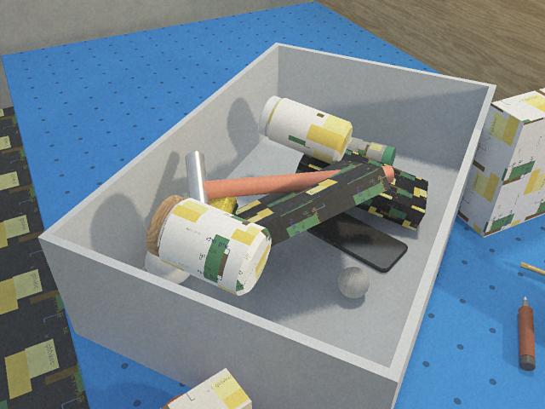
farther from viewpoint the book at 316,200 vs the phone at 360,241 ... the phone
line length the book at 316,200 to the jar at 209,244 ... 160 millimetres
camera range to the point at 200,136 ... 802 millimetres
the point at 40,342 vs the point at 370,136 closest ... the point at 370,136
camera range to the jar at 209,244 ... 536 millimetres
